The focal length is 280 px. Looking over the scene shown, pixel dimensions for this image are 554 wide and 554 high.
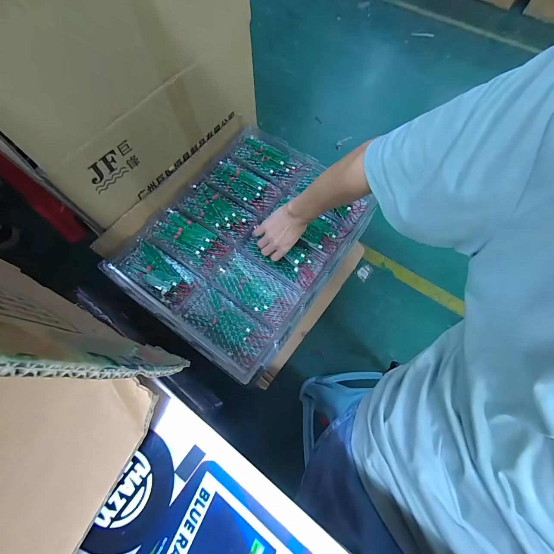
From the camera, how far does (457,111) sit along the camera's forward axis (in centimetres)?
23.7

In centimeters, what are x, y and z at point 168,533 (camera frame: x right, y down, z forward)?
(-6.7, 15.8, 17.2)

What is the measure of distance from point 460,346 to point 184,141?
2.239 ft

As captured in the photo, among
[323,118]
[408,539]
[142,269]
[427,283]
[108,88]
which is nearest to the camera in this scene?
[408,539]

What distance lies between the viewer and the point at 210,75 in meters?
0.62

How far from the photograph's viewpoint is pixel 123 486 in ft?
0.59

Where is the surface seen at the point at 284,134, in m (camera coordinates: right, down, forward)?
(0.034, -0.643, 1.253)

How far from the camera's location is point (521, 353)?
279 millimetres

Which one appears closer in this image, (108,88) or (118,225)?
(108,88)

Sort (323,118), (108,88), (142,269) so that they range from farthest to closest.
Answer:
(323,118)
(142,269)
(108,88)

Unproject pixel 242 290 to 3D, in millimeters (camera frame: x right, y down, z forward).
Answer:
(-79, 30, 632)

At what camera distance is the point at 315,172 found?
74.4cm

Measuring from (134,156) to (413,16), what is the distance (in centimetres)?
204.1

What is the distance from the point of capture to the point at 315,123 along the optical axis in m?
1.36

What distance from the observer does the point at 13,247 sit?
106.2 centimetres

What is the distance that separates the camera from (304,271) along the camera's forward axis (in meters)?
0.66

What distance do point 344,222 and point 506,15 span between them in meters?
2.01

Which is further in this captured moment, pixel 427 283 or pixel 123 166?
pixel 427 283

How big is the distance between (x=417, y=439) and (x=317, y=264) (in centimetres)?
40.3

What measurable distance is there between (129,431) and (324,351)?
0.84m

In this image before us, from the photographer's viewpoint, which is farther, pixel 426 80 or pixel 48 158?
pixel 426 80

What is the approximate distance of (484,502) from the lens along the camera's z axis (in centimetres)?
29.0

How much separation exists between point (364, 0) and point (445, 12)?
0.49m
